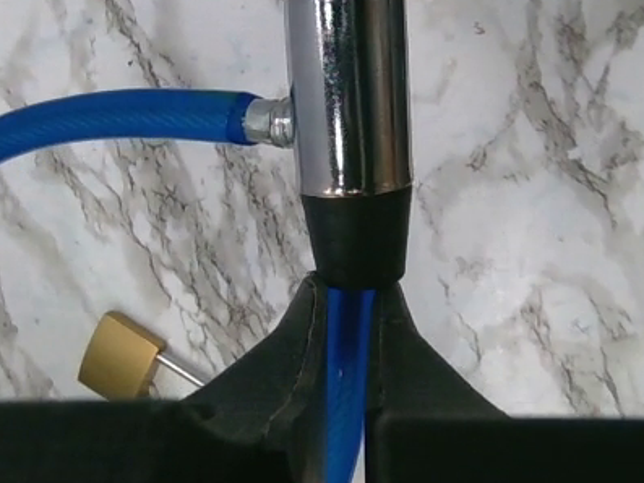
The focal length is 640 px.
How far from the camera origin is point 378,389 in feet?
0.276

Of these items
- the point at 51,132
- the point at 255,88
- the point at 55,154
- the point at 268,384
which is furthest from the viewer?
the point at 55,154

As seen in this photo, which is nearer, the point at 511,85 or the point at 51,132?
the point at 51,132

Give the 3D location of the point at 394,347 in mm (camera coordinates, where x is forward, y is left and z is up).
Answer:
(100, -12, -17)

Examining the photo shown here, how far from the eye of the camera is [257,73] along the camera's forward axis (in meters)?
0.378

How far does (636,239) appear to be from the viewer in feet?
1.049

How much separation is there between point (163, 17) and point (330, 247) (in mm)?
308

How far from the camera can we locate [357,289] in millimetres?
135

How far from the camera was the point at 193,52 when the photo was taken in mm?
389

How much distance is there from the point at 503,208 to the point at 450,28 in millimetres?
102

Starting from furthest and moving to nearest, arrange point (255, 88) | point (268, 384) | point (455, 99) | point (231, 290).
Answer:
1. point (231, 290)
2. point (255, 88)
3. point (455, 99)
4. point (268, 384)

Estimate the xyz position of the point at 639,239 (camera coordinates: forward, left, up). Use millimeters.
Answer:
(319, -167, 1)

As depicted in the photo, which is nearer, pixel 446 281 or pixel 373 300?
pixel 373 300

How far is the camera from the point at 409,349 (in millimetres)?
99

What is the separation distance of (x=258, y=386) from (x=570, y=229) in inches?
11.19

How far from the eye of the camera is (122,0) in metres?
0.400

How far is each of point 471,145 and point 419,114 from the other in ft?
0.110

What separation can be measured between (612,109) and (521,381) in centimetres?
15.9

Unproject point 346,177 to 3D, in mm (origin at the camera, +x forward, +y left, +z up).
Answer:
(129, -5, 13)

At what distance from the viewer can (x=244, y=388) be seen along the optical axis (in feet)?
0.284

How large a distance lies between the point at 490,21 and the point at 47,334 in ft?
1.207

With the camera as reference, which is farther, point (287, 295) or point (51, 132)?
point (287, 295)

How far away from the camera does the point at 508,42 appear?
32.4cm
